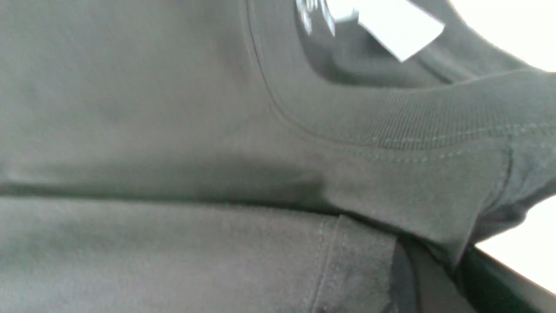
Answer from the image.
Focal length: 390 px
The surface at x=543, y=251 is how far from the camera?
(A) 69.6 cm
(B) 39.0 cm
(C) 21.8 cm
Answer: (C) 21.8 cm
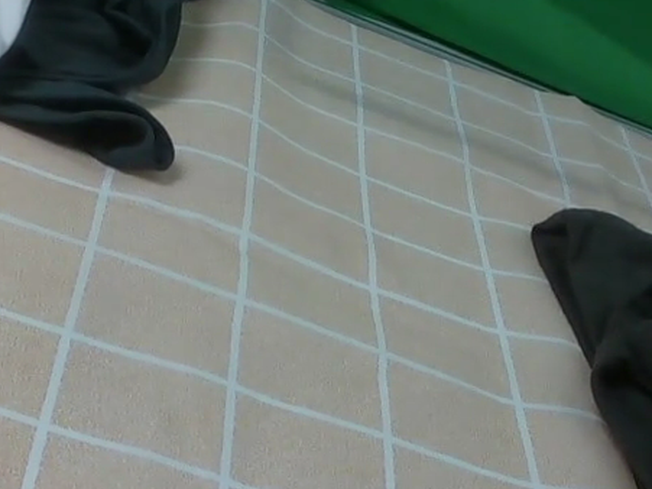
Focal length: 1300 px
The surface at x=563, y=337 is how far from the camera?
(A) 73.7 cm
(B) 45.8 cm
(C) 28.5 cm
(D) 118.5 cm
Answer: (B) 45.8 cm
